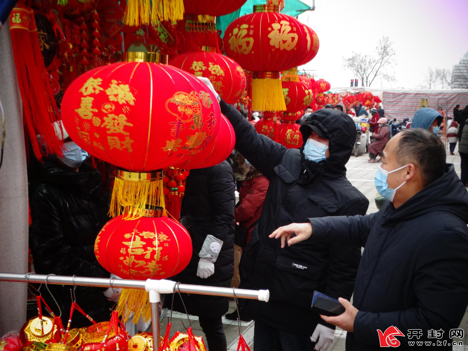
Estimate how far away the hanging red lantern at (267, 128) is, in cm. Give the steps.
Opposite edges: (275, 112), (276, 141)
Actual size ≈ 31.1 cm
Size in the image = √((276 − 275)² + (141 − 112)²) = 29 px
Focal length ≈ 390 px
Depth = focal length × actual size ÷ size in the image = 390 × 31.1 ÷ 29 = 418.2 cm
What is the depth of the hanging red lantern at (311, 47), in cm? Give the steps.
Opposite edges: (306, 25), (300, 65)
Actual size ≈ 34.0 cm
Size in the image = √((306 − 300)² + (65 − 25)²) = 40 px
Depth = focal length × actual size ÷ size in the image = 390 × 34.0 ÷ 40 = 331.5 cm
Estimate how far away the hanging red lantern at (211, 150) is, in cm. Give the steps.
Opposite edges: (224, 116), (175, 167)
Actual size ≈ 33.4 cm
Size in the image = √((224 − 175)² + (167 − 116)²) = 71 px
Depth = focal length × actual size ÷ size in the image = 390 × 33.4 ÷ 71 = 183.5 cm
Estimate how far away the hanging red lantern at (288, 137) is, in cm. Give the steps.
Opposite edges: (277, 135), (302, 135)
Actual size ≈ 29.0 cm
Size in the image = 302 − 277 = 25 px
Depth = focal length × actual size ÷ size in the image = 390 × 29.0 ÷ 25 = 452.4 cm
